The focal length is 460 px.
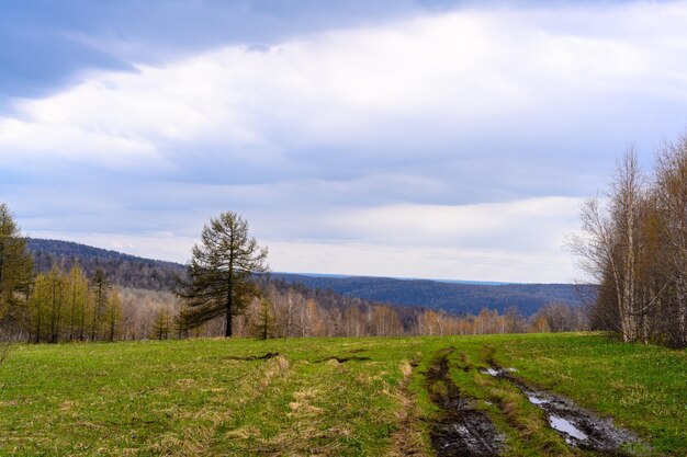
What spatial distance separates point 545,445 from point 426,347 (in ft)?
84.3

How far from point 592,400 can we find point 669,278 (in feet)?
72.1

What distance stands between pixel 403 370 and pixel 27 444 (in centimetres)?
1795

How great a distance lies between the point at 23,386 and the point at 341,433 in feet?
54.5

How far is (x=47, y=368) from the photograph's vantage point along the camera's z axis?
26453mm

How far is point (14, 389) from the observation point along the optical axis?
20.5 meters

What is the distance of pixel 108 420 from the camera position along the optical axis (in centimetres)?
1540

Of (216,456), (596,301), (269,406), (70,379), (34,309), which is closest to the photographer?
(216,456)

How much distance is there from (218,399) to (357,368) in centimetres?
999

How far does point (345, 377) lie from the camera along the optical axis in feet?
77.3

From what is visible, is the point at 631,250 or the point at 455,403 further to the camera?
the point at 631,250

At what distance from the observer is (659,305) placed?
38.3m

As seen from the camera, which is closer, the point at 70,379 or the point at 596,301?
the point at 70,379

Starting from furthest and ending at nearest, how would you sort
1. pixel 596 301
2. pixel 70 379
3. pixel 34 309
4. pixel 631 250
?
pixel 34 309
pixel 596 301
pixel 631 250
pixel 70 379

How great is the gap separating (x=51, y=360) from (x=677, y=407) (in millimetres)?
33950

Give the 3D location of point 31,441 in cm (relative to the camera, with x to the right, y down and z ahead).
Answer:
(-884, 602, 1302)

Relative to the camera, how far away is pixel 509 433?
46.7 ft

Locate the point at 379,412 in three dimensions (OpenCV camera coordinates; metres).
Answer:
(1.27, 6.58, 16.42)

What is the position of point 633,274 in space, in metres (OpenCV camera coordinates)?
(24.05, 3.82, 38.12)

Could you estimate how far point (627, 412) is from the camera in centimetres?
1608

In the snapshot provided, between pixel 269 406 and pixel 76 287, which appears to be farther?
pixel 76 287

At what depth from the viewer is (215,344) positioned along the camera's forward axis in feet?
133

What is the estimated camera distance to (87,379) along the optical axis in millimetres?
23250
